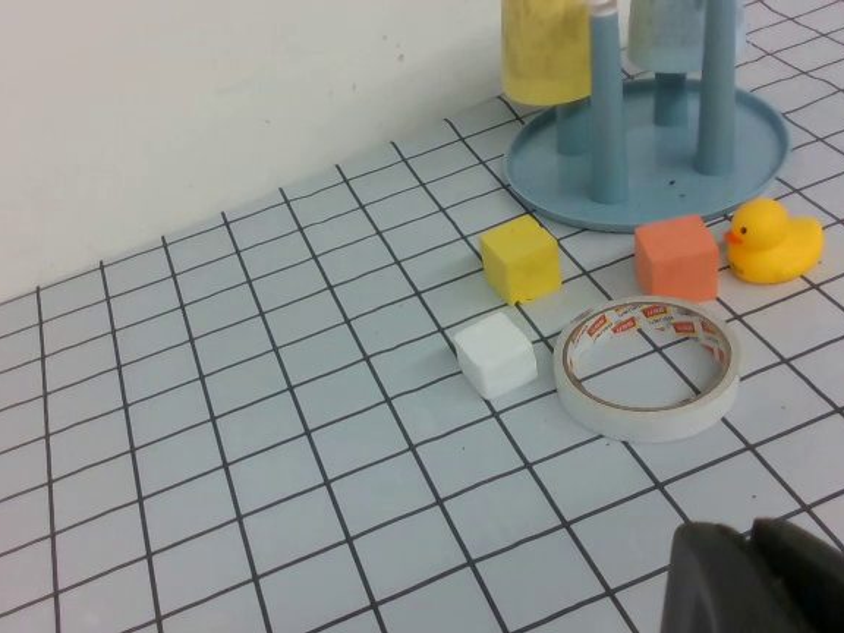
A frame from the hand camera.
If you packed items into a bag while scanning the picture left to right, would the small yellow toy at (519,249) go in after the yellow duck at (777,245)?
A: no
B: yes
A

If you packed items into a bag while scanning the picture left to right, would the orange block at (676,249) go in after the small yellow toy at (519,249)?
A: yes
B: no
A

